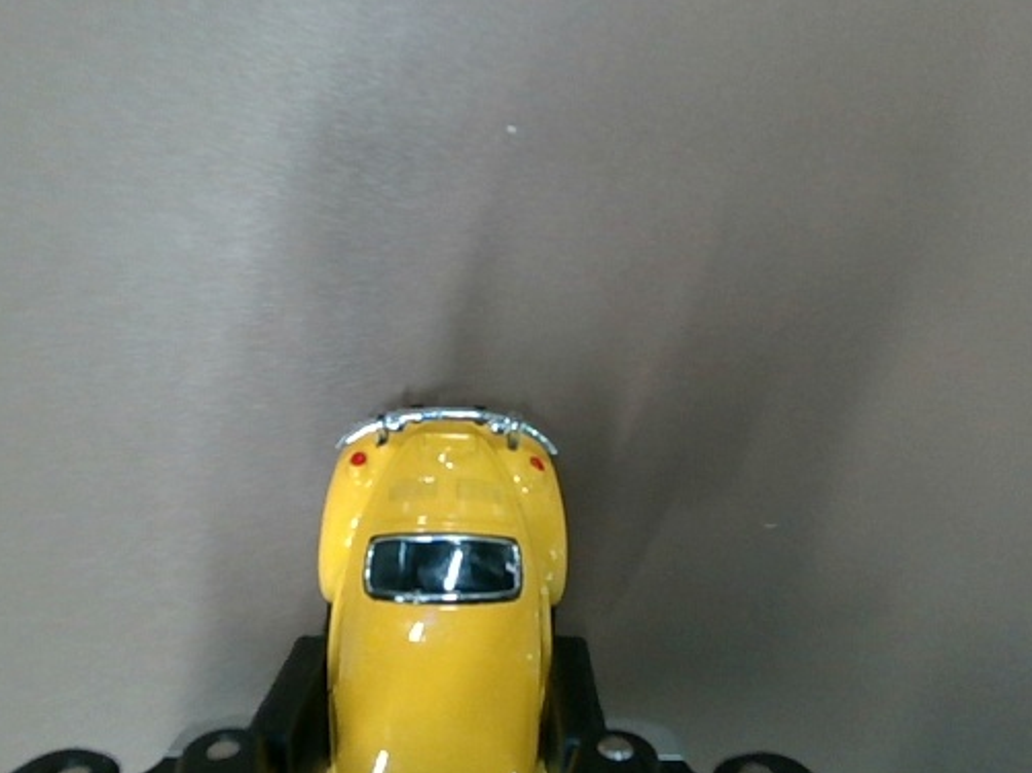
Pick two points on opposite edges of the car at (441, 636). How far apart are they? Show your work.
Actual span ≈ 3.8 cm
Edges: (329, 635), (549, 637)
Span in the image = sqrt((549 - 329)^2 + (637 - 635)^2) = 220 px
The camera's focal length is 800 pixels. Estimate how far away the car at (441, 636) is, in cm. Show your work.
Distance = focal length * actual span / span in the image = 800 * 3.8 / 220 = 13.8 cm
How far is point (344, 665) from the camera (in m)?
0.135
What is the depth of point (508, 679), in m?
0.134
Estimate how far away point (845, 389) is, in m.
0.167
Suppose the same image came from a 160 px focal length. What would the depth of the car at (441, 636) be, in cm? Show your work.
Distance = focal length * actual span / span in the image = 160 * 3.8 / 220 = 2.8 cm
